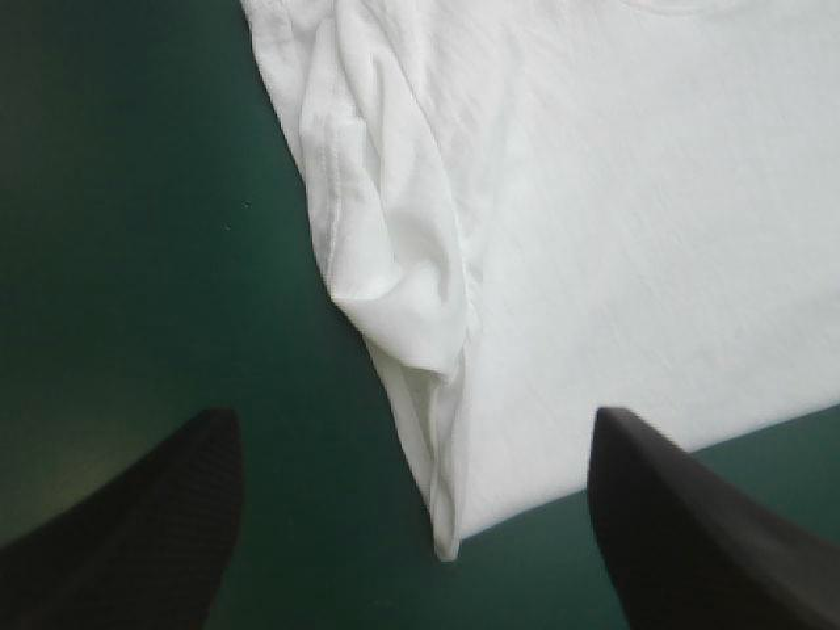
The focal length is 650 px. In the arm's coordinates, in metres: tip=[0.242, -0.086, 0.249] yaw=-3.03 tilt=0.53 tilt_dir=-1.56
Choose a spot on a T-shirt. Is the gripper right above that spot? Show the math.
T-shirt: at (572, 200)
Where the gripper would land: (396, 418)
Gap right in the picture: about 0.088 m
Gap up in the picture: about 0.100 m
Picture right, in the arm's axes = (cos(yaw), sin(yaw)) = (cos(-3.03), sin(-3.03)) = (-0.994, -0.111)
Picture up, in the arm's axes = (-sin(yaw), cos(yaw)) = (0.111, -0.994)
Move = gap right * picture right + gap up * picture up = 0.088 * (-0.994, -0.111) + 0.100 * (0.111, -0.994) = (-0.076, -0.109) m
Goal = tip + move = (0.242, -0.086) + (-0.076, -0.109) = (0.166, -0.195) m
Distance to move = sqrt((-0.076)^2 + (-0.109)^2) = 0.133 m
Lined up (within 0.02 m)? 0.133 >= 0.02, so no
